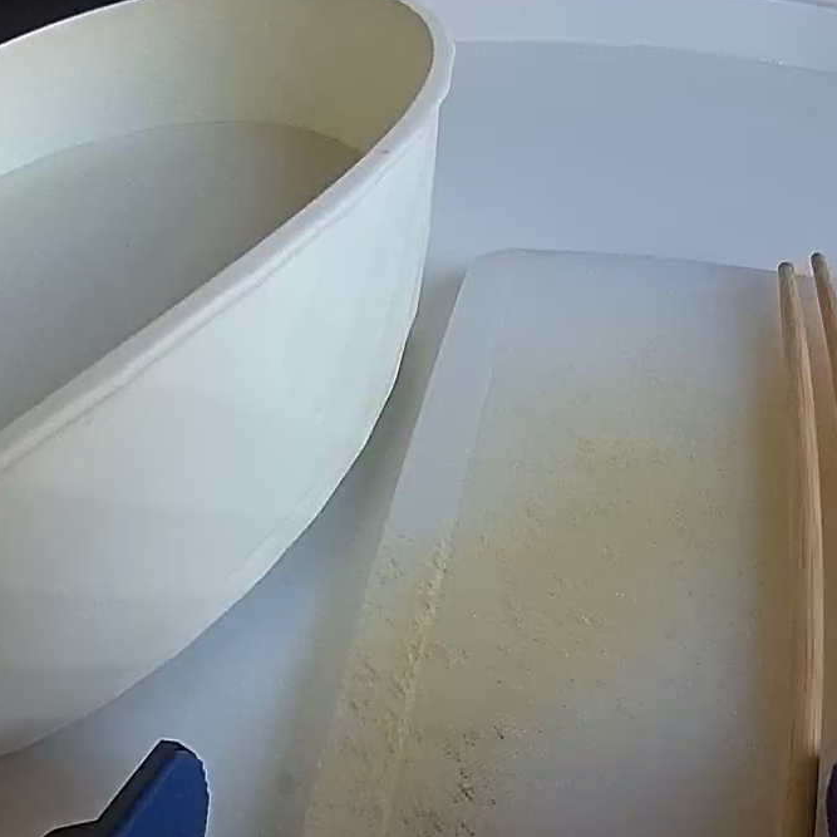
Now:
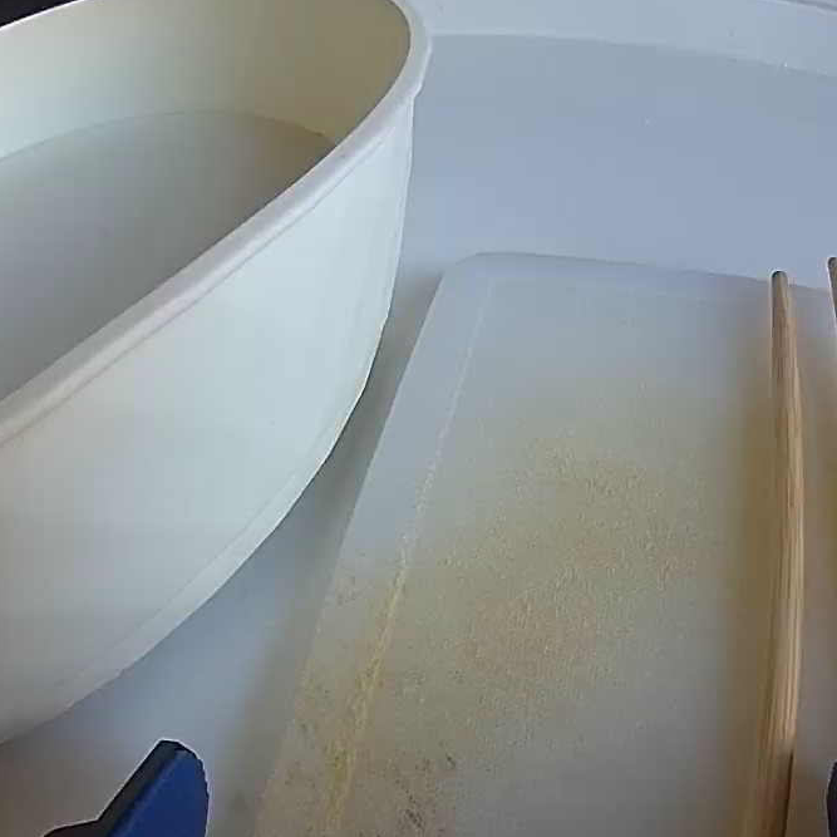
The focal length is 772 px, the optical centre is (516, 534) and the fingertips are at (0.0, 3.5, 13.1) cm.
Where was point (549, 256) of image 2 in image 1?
[567, 252]
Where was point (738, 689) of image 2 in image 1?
[770, 658]
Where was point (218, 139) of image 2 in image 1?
[238, 148]
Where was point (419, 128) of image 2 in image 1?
[443, 132]
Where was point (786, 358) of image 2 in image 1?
[796, 345]
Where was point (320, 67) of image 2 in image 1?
[340, 75]
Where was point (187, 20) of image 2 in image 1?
[200, 31]
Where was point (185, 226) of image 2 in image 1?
[210, 232]
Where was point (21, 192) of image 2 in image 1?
[38, 204]
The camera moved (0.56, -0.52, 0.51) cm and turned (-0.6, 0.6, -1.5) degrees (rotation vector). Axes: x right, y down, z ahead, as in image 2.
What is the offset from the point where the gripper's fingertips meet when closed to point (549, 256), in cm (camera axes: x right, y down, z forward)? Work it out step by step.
Same point in image 1: (567, 252)
Lens distortion: too large to triangulate
Estimated depth ~ 20.2 cm
Right of the camera ~ 0.9 cm
Down from the camera ~ -7.6 cm
Offset = (right, down, depth) - fingertips = (0.9, -7.6, 20.2) - (0.0, 3.5, 13.1) = (0.9, -11.1, 7.1) cm
Between the fingers? no
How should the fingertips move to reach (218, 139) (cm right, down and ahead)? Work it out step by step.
Same point in image 1: (238, 148)
Lens distortion: too large to triangulate
Estimated depth ~ 22.5 cm
Right of the camera ~ -10.2 cm
Down from the camera ~ -13.5 cm
Offset = (right, down, depth) - fingertips = (-10.2, -13.5, 22.5) - (0.0, 3.5, 13.1) = (-10.2, -17.0, 9.4) cm
Between the fingers? no
